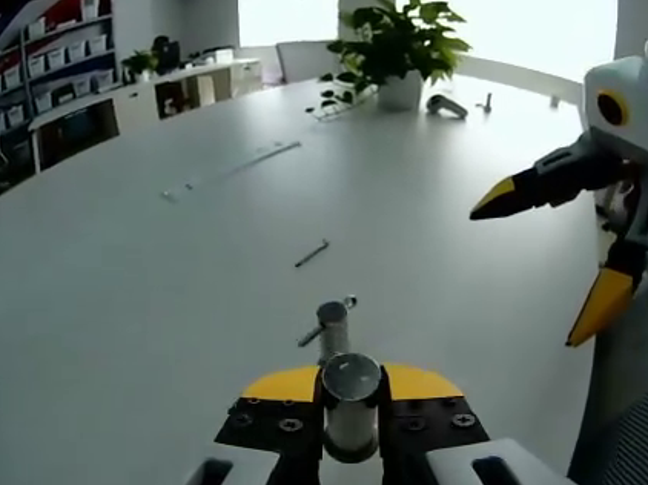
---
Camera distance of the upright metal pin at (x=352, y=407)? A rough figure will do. about 94 mm
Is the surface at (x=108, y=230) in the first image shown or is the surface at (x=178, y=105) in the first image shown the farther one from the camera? the surface at (x=178, y=105) in the first image shown
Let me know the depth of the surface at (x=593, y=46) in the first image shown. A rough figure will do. about 1354 mm
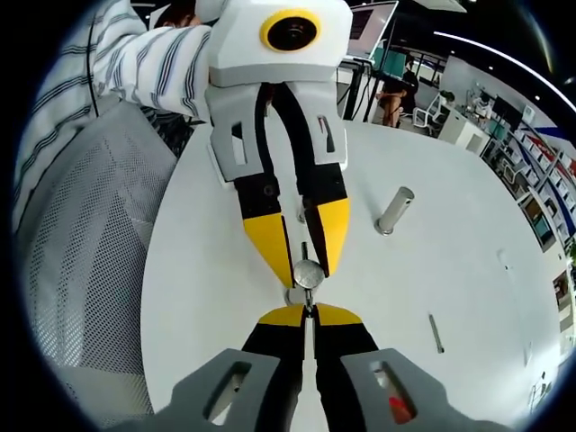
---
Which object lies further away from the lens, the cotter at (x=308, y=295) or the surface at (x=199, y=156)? the surface at (x=199, y=156)
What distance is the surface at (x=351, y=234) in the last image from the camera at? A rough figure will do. about 218 mm
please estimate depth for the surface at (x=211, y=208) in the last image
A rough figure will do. about 218 mm
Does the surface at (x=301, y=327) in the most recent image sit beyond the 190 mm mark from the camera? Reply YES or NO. NO
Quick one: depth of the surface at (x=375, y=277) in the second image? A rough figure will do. about 186 mm
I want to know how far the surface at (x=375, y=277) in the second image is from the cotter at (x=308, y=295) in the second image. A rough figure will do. about 104 mm
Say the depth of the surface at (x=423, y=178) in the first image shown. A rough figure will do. about 501 mm
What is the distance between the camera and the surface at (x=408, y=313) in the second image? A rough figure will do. about 161 mm
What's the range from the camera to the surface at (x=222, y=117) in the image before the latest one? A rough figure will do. about 878 mm
